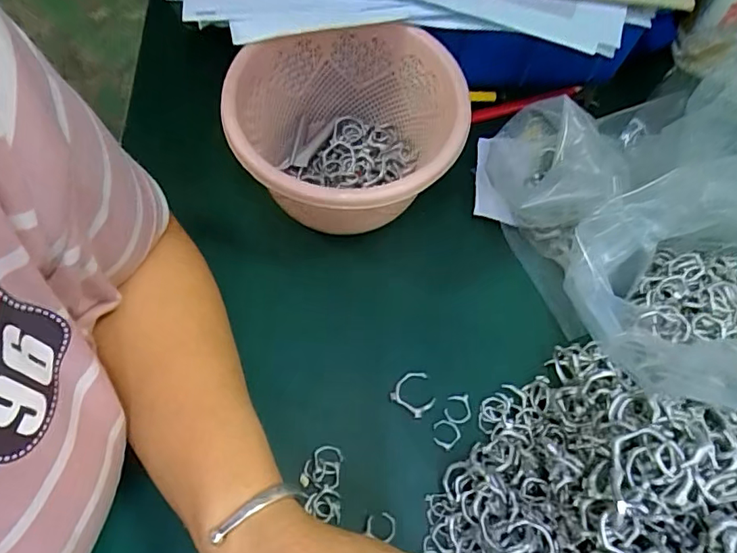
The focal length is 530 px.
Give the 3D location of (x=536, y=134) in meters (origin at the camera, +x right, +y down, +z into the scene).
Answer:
(0.123, -0.104, 0.404)

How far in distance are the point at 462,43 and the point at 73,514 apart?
37.4 cm

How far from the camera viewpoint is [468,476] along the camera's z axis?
11.93 inches

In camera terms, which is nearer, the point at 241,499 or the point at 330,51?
the point at 241,499

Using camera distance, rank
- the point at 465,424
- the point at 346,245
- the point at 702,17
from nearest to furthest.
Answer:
the point at 465,424, the point at 346,245, the point at 702,17

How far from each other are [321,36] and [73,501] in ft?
1.04

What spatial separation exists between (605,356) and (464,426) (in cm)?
9.3

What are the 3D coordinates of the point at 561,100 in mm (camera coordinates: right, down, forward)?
(116, -106, 333)

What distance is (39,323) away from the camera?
194mm

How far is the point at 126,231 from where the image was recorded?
0.829ft

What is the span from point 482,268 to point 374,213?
0.422 feet

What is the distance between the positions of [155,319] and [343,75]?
0.24m

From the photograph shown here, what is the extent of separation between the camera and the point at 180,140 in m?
0.65

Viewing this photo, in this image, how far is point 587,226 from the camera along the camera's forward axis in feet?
1.01

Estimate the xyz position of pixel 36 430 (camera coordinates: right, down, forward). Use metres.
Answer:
(-0.125, 0.058, 0.190)

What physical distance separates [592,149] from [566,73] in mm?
133

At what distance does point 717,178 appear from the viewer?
0.27 meters

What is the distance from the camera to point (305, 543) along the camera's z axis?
0.20 meters

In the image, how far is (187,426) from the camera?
0.766ft

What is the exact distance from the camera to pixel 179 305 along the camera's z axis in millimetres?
270

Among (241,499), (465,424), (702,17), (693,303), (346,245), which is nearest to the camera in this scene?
(241,499)

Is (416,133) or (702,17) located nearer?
(416,133)

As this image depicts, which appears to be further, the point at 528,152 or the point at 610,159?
the point at 528,152
